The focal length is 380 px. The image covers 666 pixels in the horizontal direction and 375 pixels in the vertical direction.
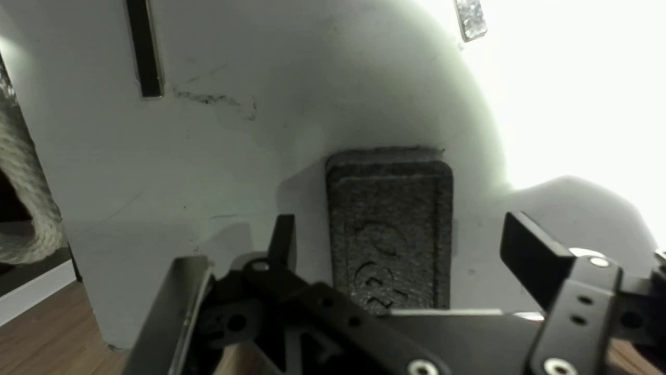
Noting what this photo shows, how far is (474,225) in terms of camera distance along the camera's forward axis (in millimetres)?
180

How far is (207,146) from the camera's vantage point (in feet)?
0.605

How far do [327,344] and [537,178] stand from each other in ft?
0.441

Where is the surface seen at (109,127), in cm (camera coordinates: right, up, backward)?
(-11.0, 3.0, -18.8)

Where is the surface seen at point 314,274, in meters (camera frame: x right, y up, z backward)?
(-0.009, -0.044, -0.195)

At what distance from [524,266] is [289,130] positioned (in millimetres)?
114

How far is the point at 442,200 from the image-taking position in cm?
14.2

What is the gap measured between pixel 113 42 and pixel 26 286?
109.1cm

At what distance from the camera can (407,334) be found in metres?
0.079

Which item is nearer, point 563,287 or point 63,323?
point 563,287

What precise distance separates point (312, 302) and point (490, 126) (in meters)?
0.122

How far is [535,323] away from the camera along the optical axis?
0.300 feet

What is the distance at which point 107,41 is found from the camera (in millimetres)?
176

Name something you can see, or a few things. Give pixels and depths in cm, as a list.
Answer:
- white panel (218, 150): 18.5 cm

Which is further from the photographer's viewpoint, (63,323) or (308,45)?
(63,323)

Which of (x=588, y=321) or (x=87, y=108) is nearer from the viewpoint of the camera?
(x=588, y=321)

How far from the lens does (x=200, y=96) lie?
0.178 metres

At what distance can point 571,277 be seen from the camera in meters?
0.104
